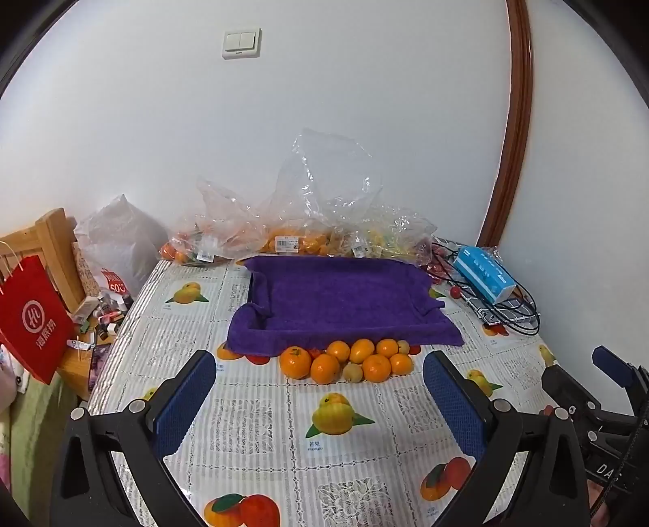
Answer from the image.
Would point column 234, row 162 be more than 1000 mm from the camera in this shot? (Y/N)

N

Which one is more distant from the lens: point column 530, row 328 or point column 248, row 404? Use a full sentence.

Of point column 530, row 328 and point column 248, row 404, the one with the larger depth is point column 530, row 328.

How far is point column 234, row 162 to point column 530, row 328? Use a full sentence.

Measured in 3D, the distance from point column 234, row 162 to point column 530, row 328 is 834 mm.

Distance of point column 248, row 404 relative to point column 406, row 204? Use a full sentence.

Point column 406, row 204 and point column 248, row 404 are 631 mm apart.

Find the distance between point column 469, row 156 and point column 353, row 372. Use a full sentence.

The distance separating point column 469, row 156 and point column 353, row 372 is roughly 684 mm.

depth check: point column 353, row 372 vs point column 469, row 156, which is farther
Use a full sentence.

Looking at point column 353, row 372 and point column 469, row 156, the one further back is point column 469, row 156.

